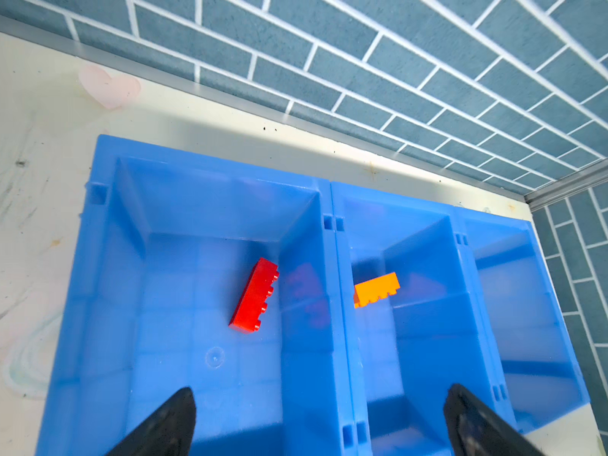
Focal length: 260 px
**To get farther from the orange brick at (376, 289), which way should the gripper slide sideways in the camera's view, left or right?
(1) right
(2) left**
(2)

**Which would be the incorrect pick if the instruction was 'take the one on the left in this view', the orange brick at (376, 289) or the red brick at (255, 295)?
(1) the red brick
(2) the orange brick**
(2)

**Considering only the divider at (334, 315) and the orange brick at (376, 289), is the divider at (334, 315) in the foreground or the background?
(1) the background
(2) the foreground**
(2)

